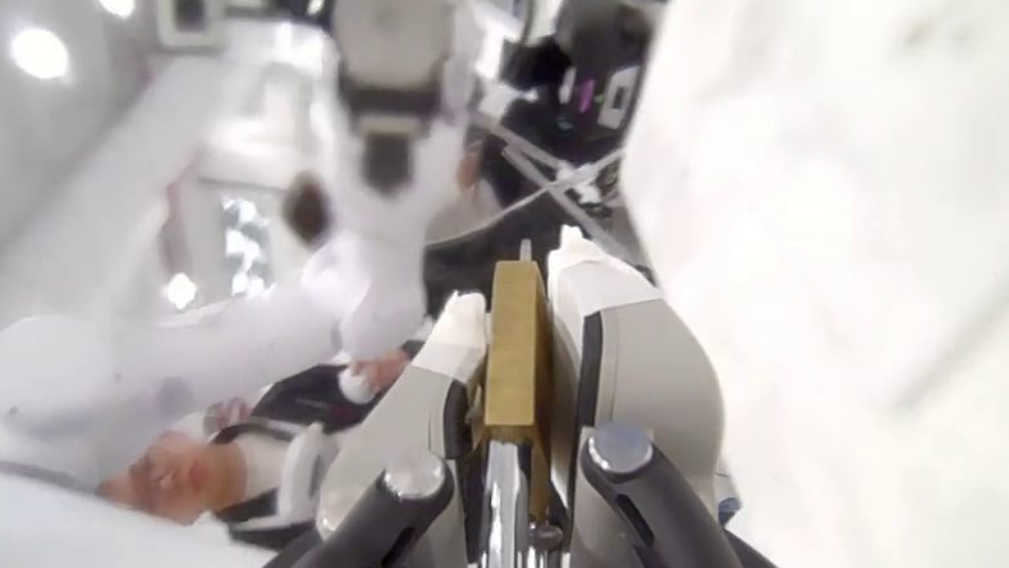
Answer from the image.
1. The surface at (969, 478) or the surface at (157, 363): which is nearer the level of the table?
surface at (969, 478)
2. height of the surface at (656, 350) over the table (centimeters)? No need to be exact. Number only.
15
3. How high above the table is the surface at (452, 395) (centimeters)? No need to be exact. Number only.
18
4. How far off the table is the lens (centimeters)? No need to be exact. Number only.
19
